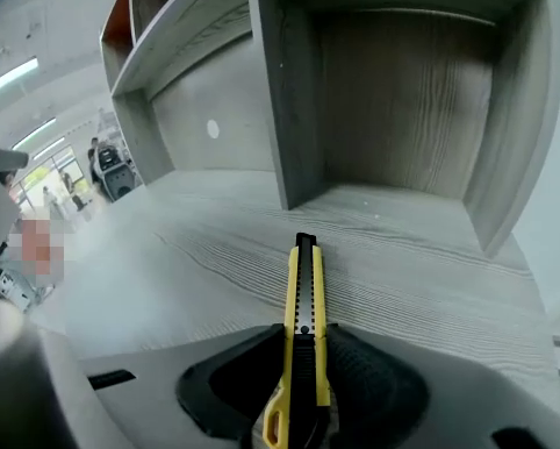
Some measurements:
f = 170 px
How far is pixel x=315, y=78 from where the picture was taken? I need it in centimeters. Its depth is about 18.5 cm.
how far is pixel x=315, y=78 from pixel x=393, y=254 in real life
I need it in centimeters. About 22.7 cm, straight-line.
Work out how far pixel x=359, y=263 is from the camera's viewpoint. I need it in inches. It's roughly 5.6 in from the lens.
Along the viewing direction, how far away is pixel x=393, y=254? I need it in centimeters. Estimated at 14.1 cm.
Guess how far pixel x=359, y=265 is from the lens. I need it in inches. Depth: 5.5 in.
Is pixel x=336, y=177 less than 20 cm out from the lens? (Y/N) N
